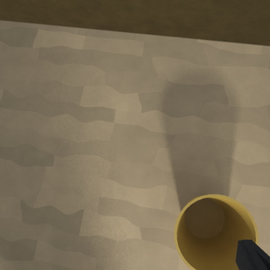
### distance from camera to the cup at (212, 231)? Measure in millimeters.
429 millimeters.

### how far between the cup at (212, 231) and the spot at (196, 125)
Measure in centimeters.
16.0 centimeters.

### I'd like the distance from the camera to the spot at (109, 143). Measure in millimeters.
465 millimeters.

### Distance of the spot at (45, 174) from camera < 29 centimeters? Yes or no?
No.

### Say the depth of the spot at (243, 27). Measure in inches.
34.6 inches.

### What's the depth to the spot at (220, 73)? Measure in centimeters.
45.5 centimeters.

